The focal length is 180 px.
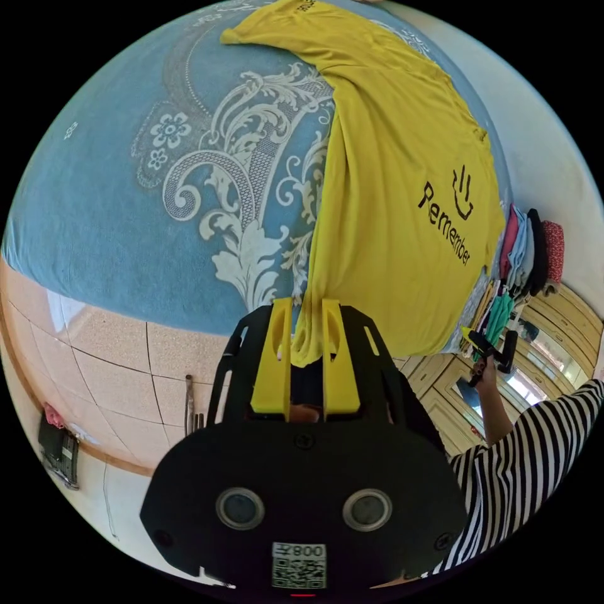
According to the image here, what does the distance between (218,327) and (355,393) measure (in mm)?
165

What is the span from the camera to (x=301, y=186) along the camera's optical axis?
0.15 metres

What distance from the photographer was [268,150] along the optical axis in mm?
122

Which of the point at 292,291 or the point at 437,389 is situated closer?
the point at 292,291

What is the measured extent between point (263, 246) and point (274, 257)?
1.5cm

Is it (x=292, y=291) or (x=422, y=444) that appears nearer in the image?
(x=422, y=444)

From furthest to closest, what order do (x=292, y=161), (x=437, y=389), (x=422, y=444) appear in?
1. (x=437, y=389)
2. (x=292, y=161)
3. (x=422, y=444)

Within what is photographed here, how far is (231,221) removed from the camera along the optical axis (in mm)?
142

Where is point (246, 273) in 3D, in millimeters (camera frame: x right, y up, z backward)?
(-57, 34, -167)

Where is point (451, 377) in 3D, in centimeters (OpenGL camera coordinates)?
(138.6, -65.5, -124.6)

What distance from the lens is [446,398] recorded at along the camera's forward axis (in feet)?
4.03

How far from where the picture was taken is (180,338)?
68.8 centimetres

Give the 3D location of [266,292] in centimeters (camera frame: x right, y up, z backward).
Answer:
(-4.0, 1.6, -18.1)

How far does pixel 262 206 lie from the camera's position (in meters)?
0.14

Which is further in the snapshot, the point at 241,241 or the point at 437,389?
the point at 437,389

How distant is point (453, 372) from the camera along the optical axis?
4.054 ft

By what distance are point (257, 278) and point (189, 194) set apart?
0.341 feet

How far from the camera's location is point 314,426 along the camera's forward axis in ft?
0.17

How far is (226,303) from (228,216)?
0.09m

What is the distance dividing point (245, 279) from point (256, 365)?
11.3 centimetres

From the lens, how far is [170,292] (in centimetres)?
14.7

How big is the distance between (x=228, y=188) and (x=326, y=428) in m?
0.18

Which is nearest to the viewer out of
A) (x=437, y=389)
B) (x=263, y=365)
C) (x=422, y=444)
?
(x=422, y=444)
